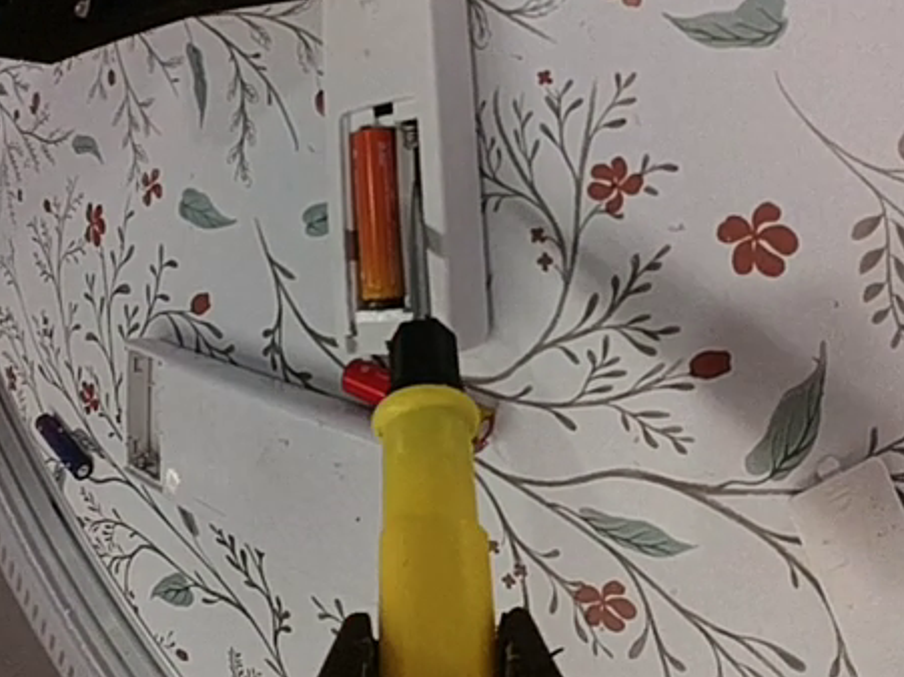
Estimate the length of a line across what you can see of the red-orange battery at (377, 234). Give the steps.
True size ≈ 4.4 cm
Opposite edges: (371, 126), (382, 306)
Apparent size = √((382 - 371)² + (306 - 126)²) = 180 px
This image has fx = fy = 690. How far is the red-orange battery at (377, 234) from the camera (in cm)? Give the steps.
Distance from the camera = focal length × true size / apparent size = 690 × 4.4 / 180 = 16.9 cm
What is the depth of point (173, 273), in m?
0.240
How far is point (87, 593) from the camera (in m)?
0.296
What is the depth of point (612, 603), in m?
0.155
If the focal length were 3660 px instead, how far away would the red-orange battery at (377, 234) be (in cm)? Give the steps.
Distance from the camera = focal length × true size / apparent size = 3660 × 4.4 / 180 = 89.5 cm
